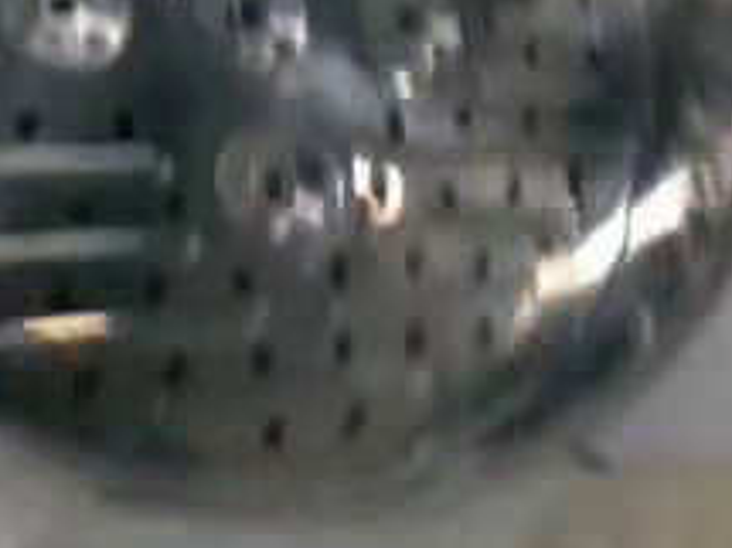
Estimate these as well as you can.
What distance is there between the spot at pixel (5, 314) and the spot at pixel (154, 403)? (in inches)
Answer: 1.7
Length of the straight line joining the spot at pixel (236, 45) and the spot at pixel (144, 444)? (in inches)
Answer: 4.7
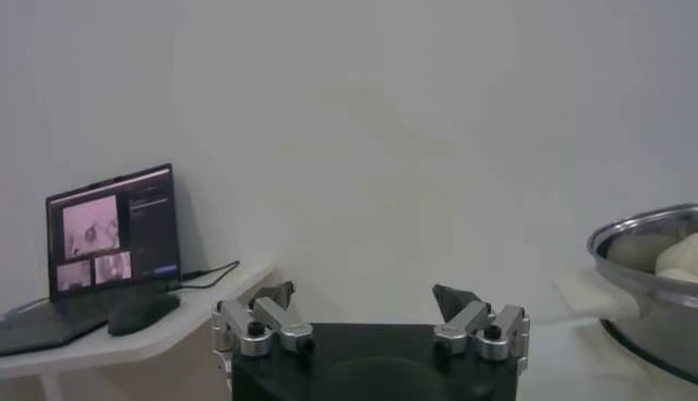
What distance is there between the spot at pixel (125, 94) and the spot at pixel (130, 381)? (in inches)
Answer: 27.9
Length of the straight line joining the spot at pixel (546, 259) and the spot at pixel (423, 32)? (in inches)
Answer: 18.9
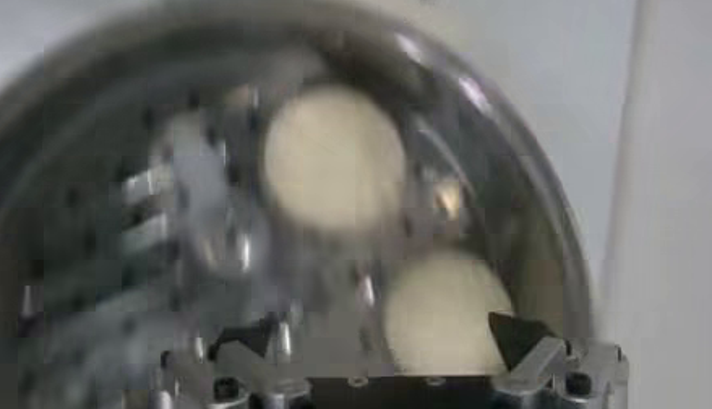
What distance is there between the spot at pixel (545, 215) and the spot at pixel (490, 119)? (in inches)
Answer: 2.2
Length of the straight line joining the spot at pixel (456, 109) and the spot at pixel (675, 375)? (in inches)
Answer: 14.4
